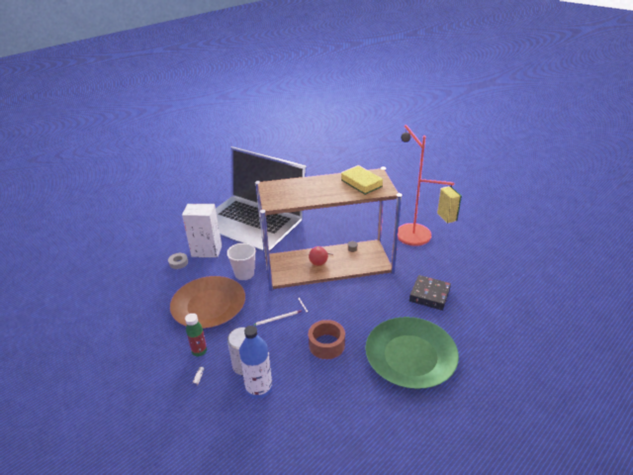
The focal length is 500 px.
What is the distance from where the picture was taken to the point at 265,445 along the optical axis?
1.143m

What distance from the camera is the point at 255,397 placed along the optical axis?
1.244 metres

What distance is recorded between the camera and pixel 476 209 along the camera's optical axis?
1905 millimetres

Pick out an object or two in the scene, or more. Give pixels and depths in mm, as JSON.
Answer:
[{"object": "sponge", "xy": [449, 204], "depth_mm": 1444}, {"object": "box", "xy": [202, 231], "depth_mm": 1642}, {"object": "plate", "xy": [411, 352], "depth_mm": 1346}, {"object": "bottle", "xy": [195, 335], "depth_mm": 1312}]

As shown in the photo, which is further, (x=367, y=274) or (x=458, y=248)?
(x=458, y=248)

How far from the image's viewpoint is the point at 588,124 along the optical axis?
2.494 meters

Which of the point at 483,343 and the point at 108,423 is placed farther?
the point at 483,343

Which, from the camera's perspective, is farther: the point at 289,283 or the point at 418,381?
the point at 289,283

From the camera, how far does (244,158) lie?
1.896 metres

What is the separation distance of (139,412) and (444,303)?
0.879 m

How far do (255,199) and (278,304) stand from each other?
566 mm

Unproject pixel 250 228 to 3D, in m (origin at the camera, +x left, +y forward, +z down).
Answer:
(0.241, 1.822, -0.034)

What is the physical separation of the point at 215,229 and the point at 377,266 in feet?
1.816

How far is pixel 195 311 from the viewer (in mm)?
1495

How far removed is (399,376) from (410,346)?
11.2 cm

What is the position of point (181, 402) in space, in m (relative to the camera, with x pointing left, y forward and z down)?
(0.337, 1.243, 0.411)

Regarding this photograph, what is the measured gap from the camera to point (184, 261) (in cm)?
166.3

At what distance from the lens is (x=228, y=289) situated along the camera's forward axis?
1.561m
